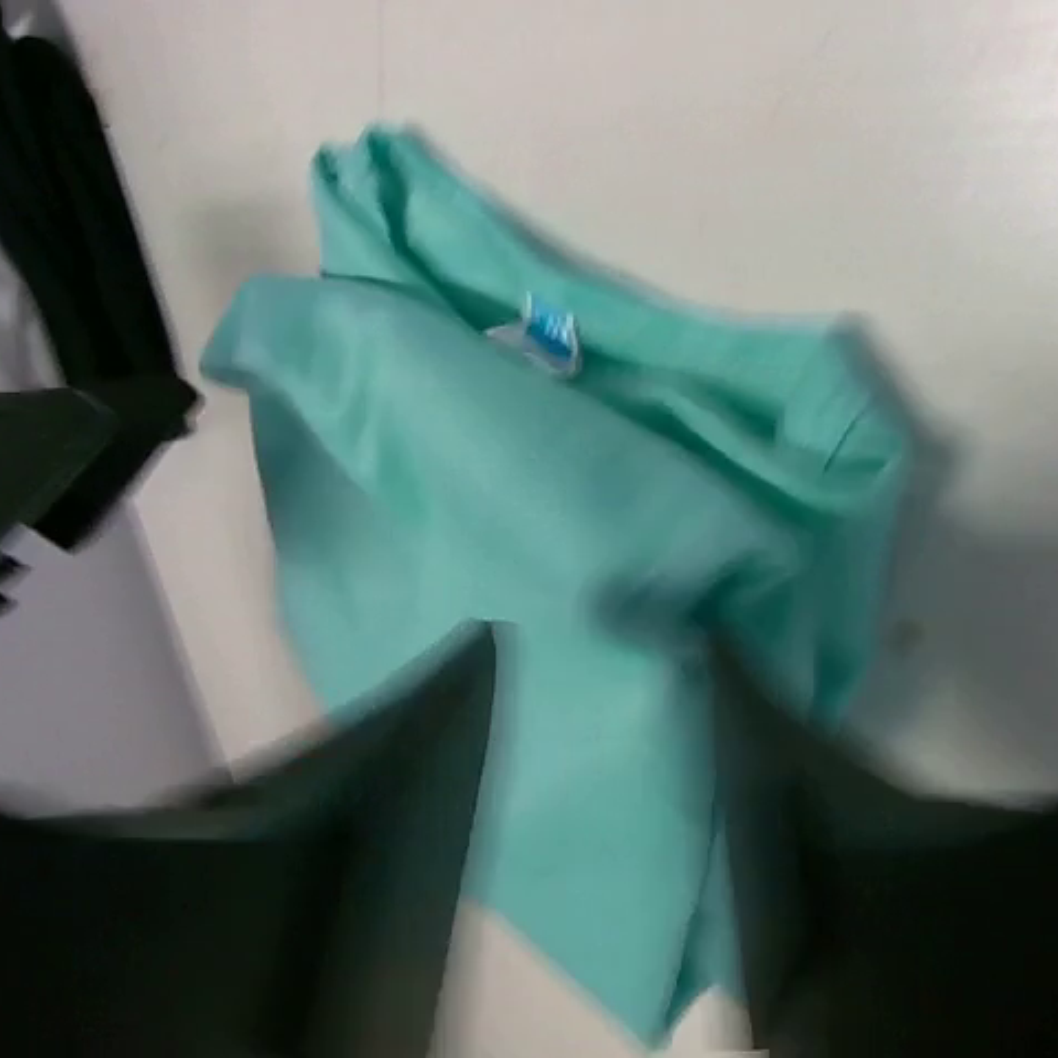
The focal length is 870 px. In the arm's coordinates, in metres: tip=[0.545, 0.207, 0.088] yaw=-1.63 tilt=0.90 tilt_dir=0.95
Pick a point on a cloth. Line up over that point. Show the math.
Cloth: at (708, 479)
Spot straight below the gripper: (658, 610)
Error right in the picture ≈ -0.005 m (measured parallel to the ground, though from here the point appears right of the landing spot)
Error up in the picture ≈ 0.019 m
Picture right, in the arm's axes = (cos(yaw), sin(yaw)) = (cos(-1.63), sin(-1.63)) = (-0.059, -0.998)
Picture up, in the arm's axes = (-sin(yaw), cos(yaw)) = (0.998, -0.059)
Move = error right × picture right + error up × picture up = -0.005 × (-0.059, -0.998) + 0.019 × (0.998, -0.059) = (0.019, 0.004) m
New position = tip + move = (0.545, 0.207) + (0.019, 0.004) = (0.564, 0.211) m
Length of the move = √(0.019² + 0.004²) = 0.019 m
Lined up to begin with (within 0.02 m)? 0.019 < 0.02, so yes
